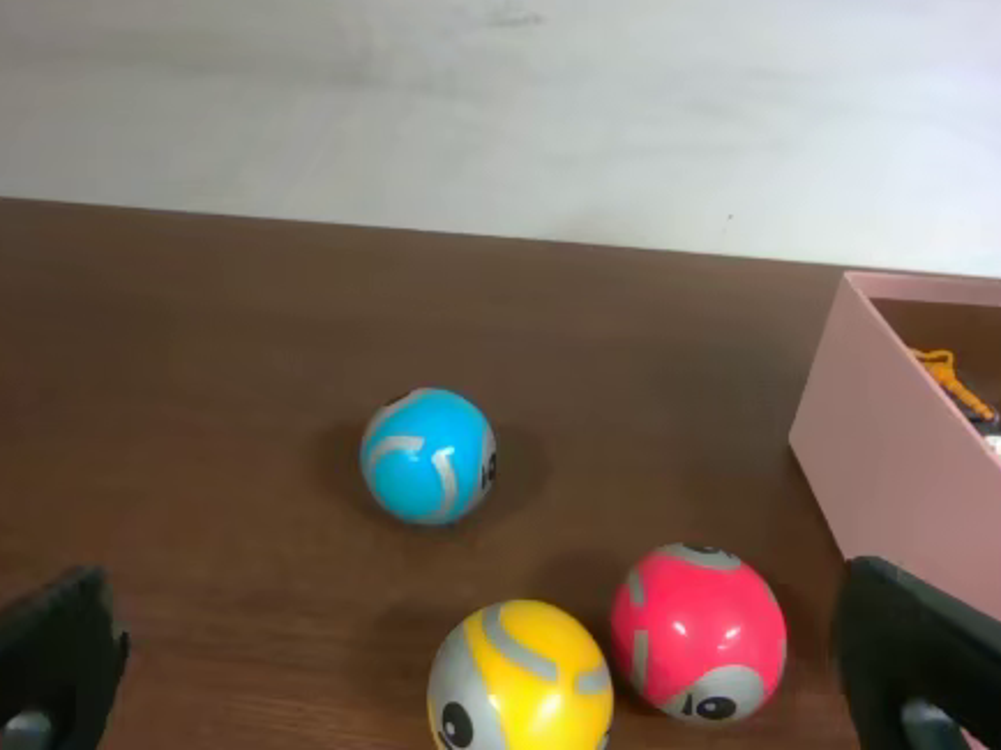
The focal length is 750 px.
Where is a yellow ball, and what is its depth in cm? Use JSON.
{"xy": [520, 695], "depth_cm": 21.8}
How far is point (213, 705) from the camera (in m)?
0.26
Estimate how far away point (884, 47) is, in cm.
53.9
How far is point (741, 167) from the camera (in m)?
0.59
